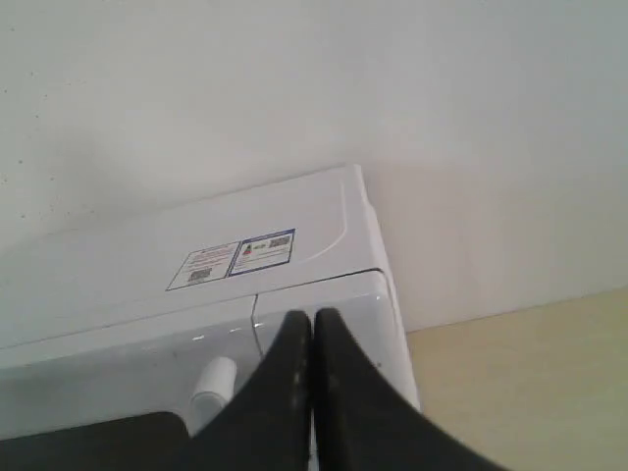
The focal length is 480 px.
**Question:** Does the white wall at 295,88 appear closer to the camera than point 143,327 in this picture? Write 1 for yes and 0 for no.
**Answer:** 0

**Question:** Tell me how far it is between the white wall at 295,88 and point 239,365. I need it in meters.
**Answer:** The white wall at 295,88 and point 239,365 sit about 0.344 m from each other.

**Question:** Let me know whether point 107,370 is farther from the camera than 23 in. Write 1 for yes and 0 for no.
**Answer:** 0

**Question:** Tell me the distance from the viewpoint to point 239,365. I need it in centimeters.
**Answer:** From where the picture was taken, point 239,365 is about 28.8 cm away.

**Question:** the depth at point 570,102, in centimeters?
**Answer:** Point 570,102 has a depth from the camera of 54.2 cm.

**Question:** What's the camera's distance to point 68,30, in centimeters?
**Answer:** Measured from the camera, point 68,30 is 52.6 cm away.

